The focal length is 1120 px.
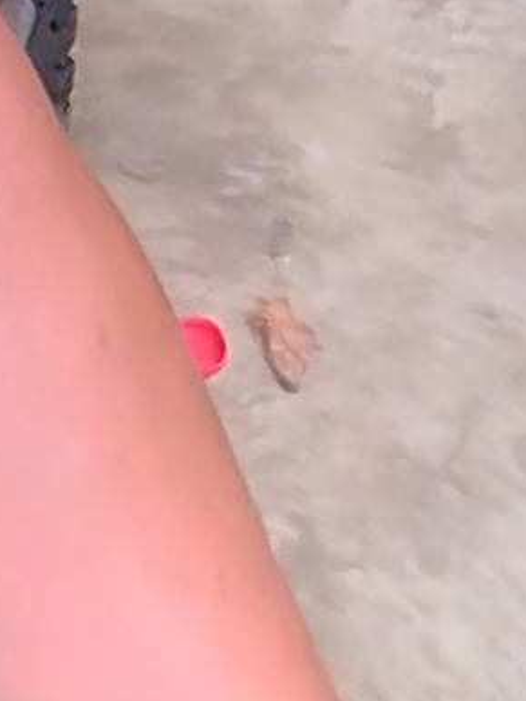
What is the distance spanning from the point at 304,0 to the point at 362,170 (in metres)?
0.14

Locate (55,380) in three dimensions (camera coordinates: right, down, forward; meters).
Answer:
(-0.031, 0.004, 0.170)

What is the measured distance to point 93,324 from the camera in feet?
0.57

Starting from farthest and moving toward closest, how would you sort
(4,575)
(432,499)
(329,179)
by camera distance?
(329,179), (432,499), (4,575)

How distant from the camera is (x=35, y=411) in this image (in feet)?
0.55

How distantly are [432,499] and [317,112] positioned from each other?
0.807 ft

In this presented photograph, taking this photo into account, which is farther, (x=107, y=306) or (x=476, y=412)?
(x=476, y=412)

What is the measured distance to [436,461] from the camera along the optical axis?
1.949 ft

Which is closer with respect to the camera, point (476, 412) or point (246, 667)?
point (246, 667)

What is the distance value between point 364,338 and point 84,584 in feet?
1.50

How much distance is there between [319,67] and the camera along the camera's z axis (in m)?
0.70

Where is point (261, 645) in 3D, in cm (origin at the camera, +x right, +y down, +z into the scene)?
(-0.1, 4.7, 19.0)

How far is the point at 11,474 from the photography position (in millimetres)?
167

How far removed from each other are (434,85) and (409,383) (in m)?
0.21

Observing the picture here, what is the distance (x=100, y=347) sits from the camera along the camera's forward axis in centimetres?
17.4

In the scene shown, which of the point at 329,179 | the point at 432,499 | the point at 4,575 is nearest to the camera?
the point at 4,575

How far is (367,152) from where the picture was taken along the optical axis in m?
0.68

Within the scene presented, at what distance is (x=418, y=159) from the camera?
2.211 ft

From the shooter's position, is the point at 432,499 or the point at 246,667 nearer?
the point at 246,667

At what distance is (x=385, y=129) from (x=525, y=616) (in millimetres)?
290

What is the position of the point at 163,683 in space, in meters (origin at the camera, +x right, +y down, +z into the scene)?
(-0.015, 0.050, 0.178)

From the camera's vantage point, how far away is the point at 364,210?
66.1 cm

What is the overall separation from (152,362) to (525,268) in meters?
0.50
